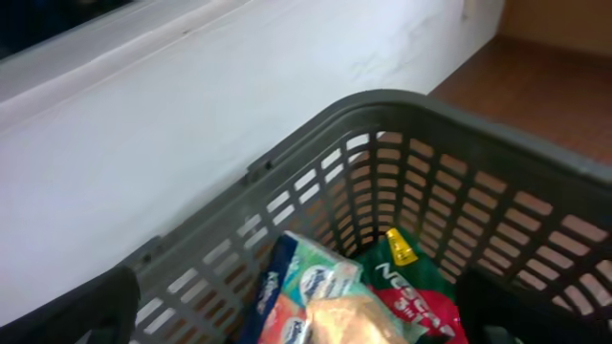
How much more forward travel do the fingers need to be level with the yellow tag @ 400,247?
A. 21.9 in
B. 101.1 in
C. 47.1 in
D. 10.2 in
D

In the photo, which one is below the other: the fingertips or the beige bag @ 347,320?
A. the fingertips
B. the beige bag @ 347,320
B

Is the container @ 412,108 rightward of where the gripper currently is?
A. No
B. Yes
B

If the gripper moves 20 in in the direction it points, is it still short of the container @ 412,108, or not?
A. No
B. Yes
A

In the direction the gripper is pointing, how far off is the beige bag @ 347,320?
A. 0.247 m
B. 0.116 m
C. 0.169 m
B

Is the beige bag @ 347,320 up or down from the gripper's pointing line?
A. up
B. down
B

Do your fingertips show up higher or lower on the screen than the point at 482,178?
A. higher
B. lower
B

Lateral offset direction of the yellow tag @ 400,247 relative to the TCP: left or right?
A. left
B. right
B

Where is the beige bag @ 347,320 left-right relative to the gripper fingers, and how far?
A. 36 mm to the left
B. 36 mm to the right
B

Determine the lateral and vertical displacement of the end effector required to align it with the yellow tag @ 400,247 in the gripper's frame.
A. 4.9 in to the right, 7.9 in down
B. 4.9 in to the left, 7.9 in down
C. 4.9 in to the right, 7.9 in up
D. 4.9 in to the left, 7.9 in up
A

